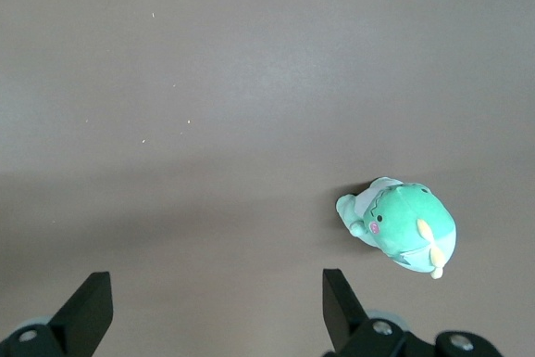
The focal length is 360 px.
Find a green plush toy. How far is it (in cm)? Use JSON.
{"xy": [396, 216], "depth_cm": 43.3}
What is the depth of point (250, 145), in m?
0.593
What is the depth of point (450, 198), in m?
0.604
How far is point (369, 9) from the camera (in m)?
0.572
